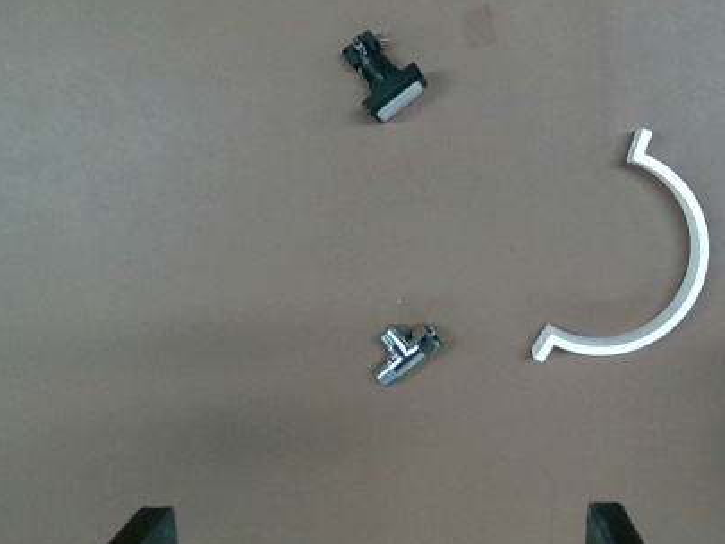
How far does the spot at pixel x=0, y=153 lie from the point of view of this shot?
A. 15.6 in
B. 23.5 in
B. 23.5 in
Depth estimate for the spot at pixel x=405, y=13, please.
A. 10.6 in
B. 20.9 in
B. 20.9 in
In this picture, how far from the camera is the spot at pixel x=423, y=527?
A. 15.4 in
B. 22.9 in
B. 22.9 in
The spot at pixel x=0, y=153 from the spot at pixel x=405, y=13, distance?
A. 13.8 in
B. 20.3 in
A. 13.8 in
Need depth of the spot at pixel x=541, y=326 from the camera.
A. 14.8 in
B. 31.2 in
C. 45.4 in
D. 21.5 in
D. 21.5 in
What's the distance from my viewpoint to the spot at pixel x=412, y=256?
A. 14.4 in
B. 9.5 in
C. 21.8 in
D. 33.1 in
C. 21.8 in
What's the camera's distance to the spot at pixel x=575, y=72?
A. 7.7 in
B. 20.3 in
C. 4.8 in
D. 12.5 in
B. 20.3 in
